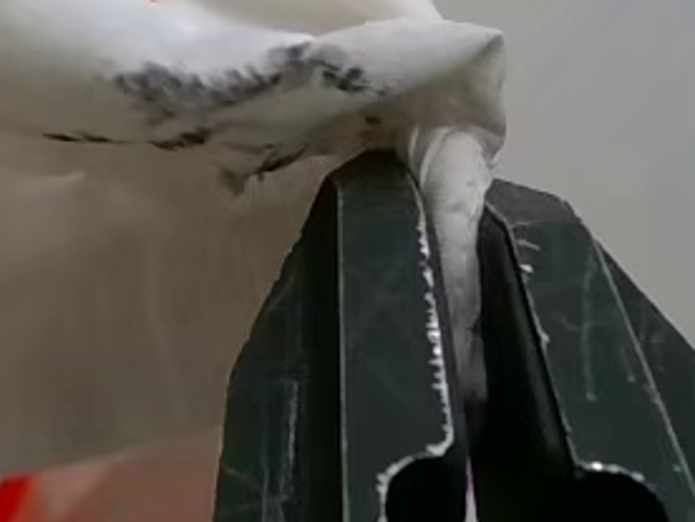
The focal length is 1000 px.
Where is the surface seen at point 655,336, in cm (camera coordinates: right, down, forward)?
(2.2, 0.5, 7.2)

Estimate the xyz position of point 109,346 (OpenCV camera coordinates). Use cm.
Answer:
(-2.6, 0.9, 11.2)

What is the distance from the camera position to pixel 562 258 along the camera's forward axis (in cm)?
7.4

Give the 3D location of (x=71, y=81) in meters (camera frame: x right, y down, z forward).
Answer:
(-0.023, -0.015, 0.083)

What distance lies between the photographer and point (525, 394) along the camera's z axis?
0.069 metres

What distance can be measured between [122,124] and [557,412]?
0.043m

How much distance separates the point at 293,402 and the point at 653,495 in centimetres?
2.3

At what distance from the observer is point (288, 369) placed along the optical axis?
2.71 inches

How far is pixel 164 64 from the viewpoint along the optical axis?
0.266 feet

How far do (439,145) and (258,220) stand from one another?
23 mm

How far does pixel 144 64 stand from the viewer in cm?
8.1

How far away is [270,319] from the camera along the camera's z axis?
2.84 inches

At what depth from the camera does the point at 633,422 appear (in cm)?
6.6

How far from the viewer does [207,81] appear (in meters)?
0.080

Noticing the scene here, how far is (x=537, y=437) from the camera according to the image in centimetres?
6.7
